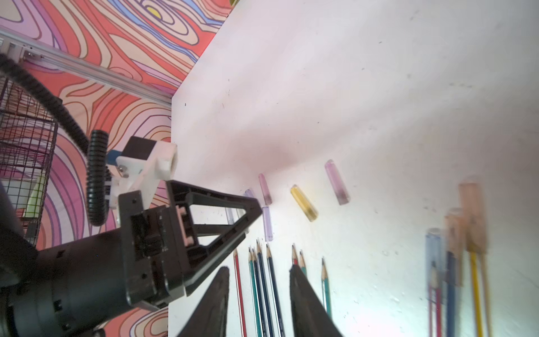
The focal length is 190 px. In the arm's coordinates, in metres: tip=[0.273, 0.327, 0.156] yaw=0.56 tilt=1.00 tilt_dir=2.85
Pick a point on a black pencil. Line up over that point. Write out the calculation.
Black pencil: at (259, 250)
Spot straight below the gripper: (364, 245)
Gap right in the image ≈ -0.155 m
Gap up in the image ≈ -0.025 m
Image right, in the arm's axes = (cos(yaw), sin(yaw)) = (cos(0.56), sin(0.56)) = (0.847, 0.531)
Image up, in the arm's axes = (-sin(yaw), cos(yaw)) = (-0.531, 0.847)
Move = gap right * image right + gap up * image up = -0.155 * (0.847, 0.531) + (-0.025) * (-0.531, 0.847) = (-0.118, -0.103) m
New position = tip + move = (0.273, 0.327) + (-0.118, -0.103) = (0.155, 0.224) m
Length of the move = sqrt((-0.118)^2 + (-0.103)^2) = 0.157 m
Lined up already (within 0.02 m)? 0.157 >= 0.02, so no
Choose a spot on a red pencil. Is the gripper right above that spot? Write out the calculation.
Red pencil: at (236, 262)
Spot straight below the gripper: (364, 245)
Gap right in the image ≈ -0.209 m
Gap up in the image ≈ -0.049 m
Image right, in the arm's axes = (cos(yaw), sin(yaw)) = (cos(0.56), sin(0.56)) = (0.847, 0.531)
Image up, in the arm's axes = (-sin(yaw), cos(yaw)) = (-0.531, 0.847)
Move = gap right * image right + gap up * image up = -0.209 * (0.847, 0.531) + (-0.049) * (-0.531, 0.847) = (-0.151, -0.152) m
New position = tip + move = (0.273, 0.327) + (-0.151, -0.152) = (0.122, 0.175) m
Length of the move = sqrt((-0.151)^2 + (-0.152)^2) = 0.214 m
Lined up (within 0.02 m)? 0.214 >= 0.02, so no
